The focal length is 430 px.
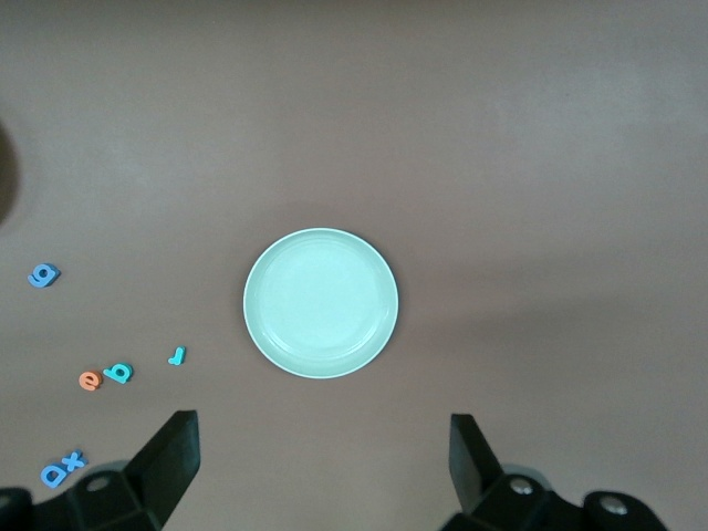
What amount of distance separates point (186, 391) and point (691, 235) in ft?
2.388

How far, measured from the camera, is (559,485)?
2.075 feet

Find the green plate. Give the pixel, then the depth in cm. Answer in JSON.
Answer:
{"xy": [321, 303], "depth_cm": 57.1}

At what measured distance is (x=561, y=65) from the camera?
0.540m

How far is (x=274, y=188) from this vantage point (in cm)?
54.8

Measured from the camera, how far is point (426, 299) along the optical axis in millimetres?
580

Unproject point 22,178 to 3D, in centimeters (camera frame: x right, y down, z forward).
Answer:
(-41.9, -11.1, 53.1)

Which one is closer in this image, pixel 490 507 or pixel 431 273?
pixel 490 507

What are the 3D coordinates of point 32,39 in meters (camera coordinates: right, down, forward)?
(-0.387, -0.272, 0.507)

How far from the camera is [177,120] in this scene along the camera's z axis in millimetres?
529

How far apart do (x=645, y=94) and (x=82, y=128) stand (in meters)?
0.717

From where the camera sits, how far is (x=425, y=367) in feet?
1.954

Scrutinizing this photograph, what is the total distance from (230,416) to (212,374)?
66 millimetres

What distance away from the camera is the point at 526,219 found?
22.42 inches

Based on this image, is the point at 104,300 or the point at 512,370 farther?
the point at 512,370

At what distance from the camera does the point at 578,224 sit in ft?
1.883

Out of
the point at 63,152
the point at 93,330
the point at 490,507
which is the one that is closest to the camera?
the point at 490,507

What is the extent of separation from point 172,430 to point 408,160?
18.70 inches
